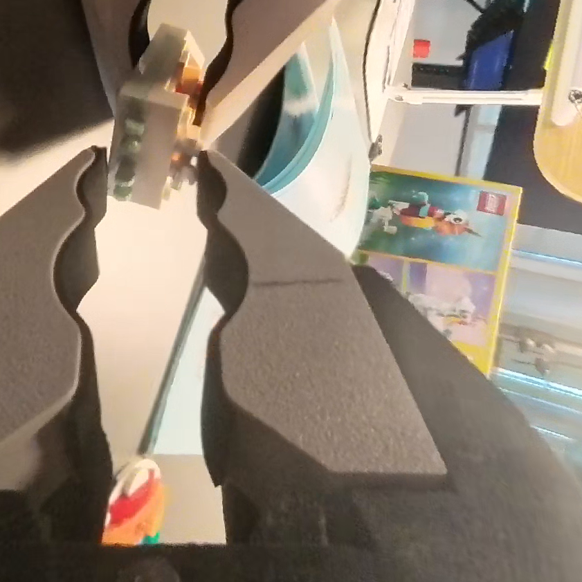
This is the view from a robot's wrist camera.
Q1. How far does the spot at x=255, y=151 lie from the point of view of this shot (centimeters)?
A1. 29.7

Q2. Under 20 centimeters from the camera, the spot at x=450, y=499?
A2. Yep.

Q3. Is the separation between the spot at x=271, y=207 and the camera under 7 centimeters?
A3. Nope.

